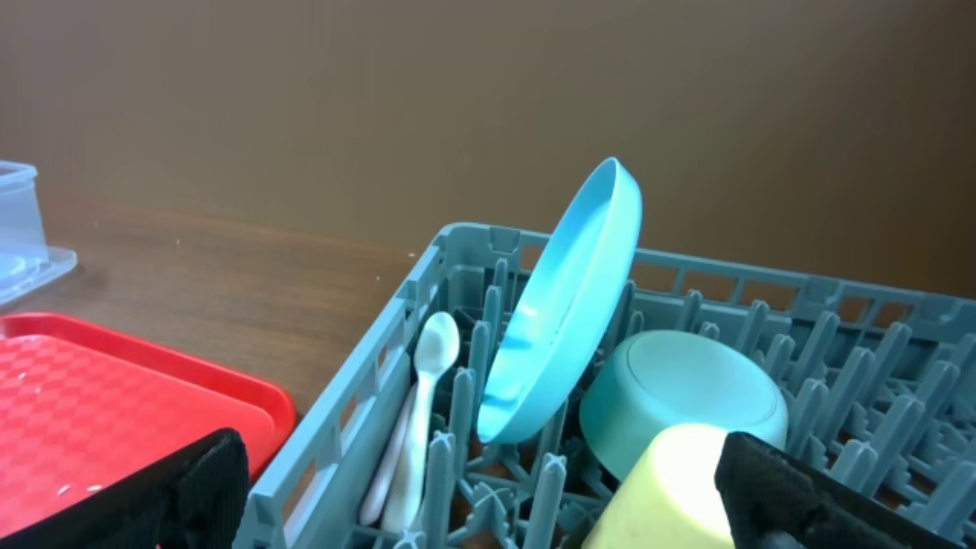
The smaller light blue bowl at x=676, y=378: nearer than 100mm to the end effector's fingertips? No
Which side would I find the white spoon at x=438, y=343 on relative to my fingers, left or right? Left
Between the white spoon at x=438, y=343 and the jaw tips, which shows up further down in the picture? The jaw tips
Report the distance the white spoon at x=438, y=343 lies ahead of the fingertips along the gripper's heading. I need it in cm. 23.4cm
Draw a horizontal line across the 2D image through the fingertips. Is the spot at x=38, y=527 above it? No
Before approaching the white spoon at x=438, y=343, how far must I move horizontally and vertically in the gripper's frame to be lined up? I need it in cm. 3.4cm left and 12.5cm down
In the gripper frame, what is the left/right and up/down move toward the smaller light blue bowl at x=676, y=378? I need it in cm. 10.8cm right and 9.9cm down
